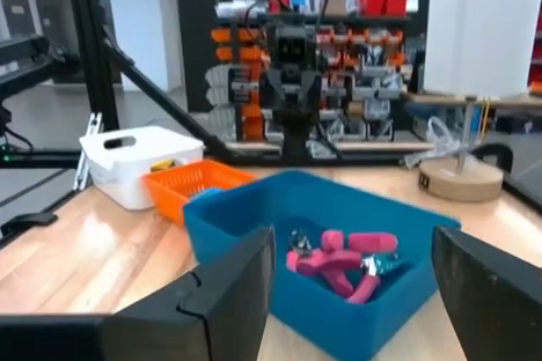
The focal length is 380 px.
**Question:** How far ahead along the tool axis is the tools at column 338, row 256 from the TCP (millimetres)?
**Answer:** ~226 millimetres.

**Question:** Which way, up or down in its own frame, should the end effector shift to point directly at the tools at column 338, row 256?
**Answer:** Down.

